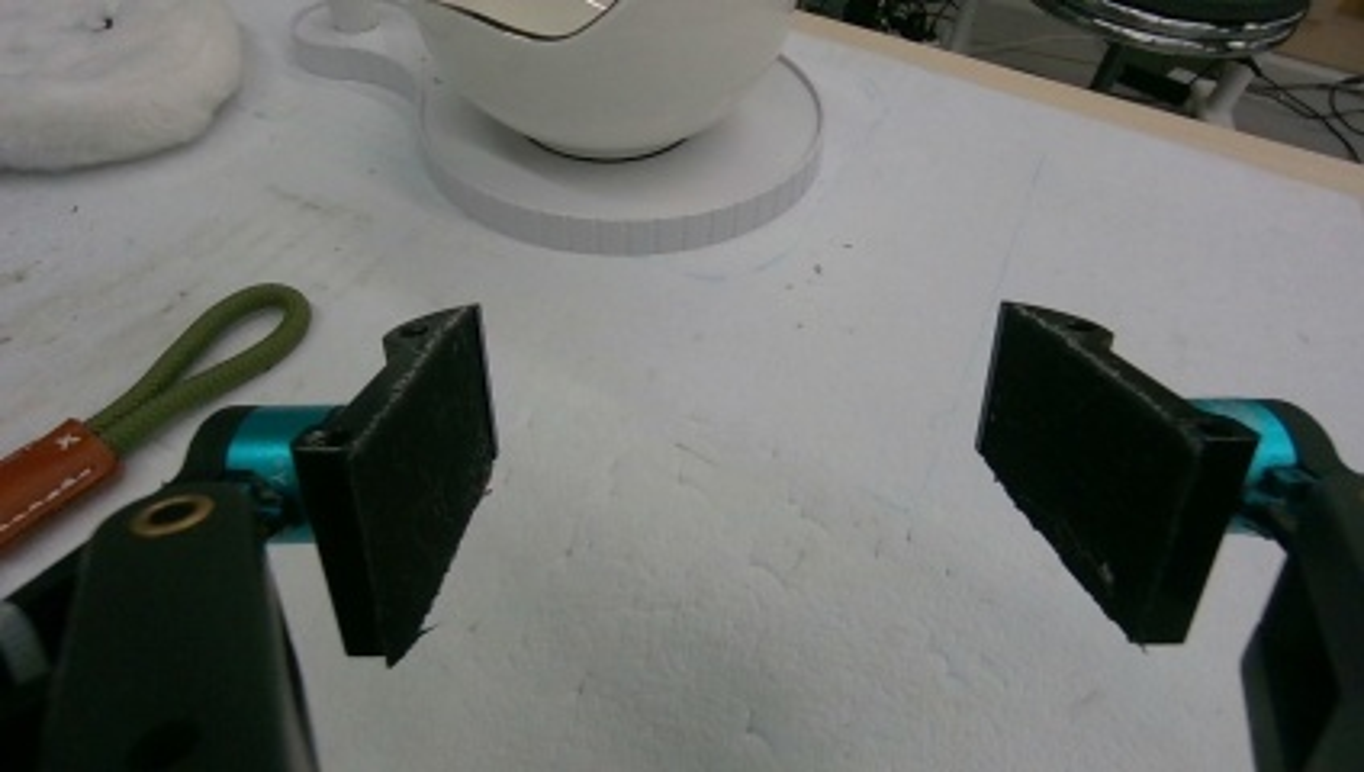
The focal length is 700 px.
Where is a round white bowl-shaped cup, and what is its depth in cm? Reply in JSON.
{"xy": [609, 88], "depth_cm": 21.4}
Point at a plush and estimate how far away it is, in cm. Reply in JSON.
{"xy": [120, 69], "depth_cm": 29.4}
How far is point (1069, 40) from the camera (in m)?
1.848
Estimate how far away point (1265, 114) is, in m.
1.614
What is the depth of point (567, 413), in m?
0.200
